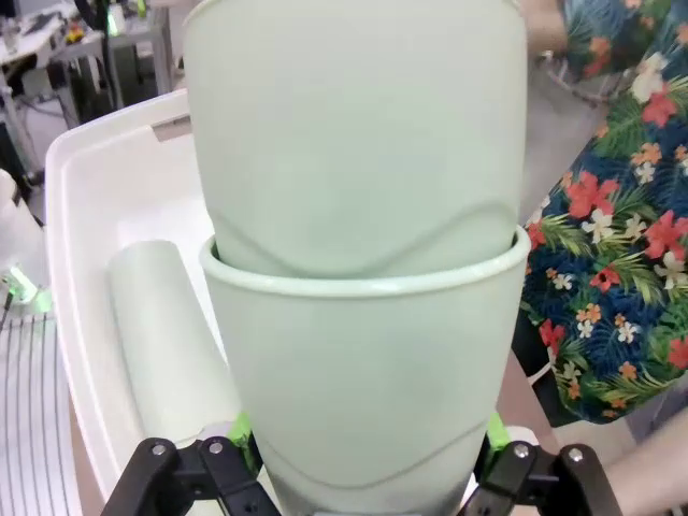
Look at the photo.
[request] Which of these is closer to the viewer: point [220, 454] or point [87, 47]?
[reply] Point [220, 454]
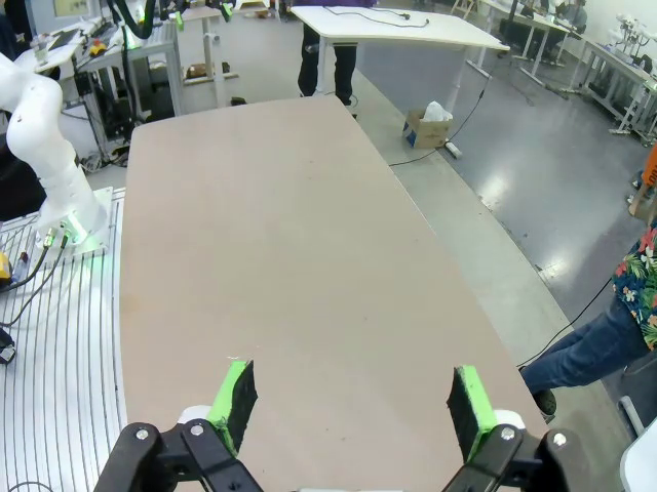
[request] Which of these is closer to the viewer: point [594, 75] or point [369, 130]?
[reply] Point [369, 130]
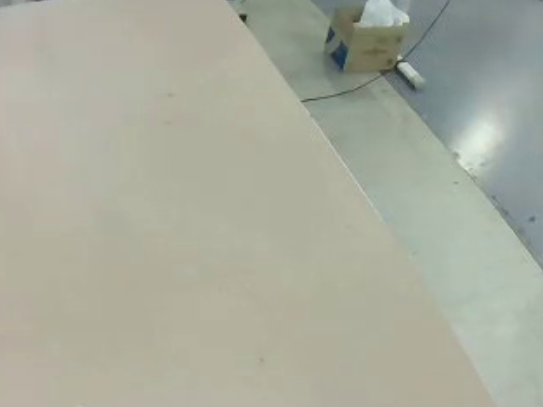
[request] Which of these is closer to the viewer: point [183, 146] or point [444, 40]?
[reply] Point [183, 146]
